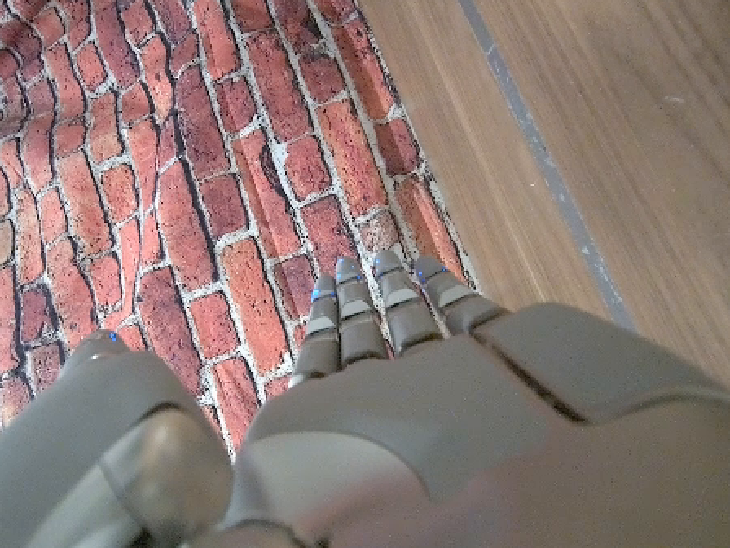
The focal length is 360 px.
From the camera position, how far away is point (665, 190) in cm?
20.5

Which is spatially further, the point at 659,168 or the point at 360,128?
the point at 360,128

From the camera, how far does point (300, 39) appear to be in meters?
0.589

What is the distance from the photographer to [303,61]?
57.6 cm

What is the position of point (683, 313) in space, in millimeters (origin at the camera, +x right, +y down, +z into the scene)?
(164, 19, 223)

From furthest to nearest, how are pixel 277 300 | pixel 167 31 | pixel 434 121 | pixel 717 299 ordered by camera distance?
pixel 167 31 > pixel 277 300 > pixel 434 121 > pixel 717 299

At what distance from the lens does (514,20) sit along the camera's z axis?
261mm

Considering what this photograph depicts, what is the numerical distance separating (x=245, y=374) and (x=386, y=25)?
49.3 centimetres

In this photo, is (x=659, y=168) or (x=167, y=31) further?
(x=167, y=31)

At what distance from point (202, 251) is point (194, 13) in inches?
16.25

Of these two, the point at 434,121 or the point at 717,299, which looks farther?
the point at 434,121

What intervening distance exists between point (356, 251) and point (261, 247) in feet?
0.468

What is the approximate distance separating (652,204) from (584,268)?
85 mm

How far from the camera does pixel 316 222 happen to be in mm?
536

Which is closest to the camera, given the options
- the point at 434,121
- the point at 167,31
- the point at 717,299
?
the point at 717,299

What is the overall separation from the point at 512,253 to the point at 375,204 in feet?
0.666

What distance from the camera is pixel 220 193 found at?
1.730 feet

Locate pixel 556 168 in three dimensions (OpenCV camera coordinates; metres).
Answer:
(0.128, -0.067, 0.278)

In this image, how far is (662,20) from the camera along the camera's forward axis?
17.3cm

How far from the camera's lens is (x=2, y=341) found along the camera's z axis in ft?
1.738

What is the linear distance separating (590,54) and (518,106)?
0.080m

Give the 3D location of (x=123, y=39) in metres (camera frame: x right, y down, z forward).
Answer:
(-0.475, -0.423, 0.642)

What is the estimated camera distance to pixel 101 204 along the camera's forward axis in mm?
577
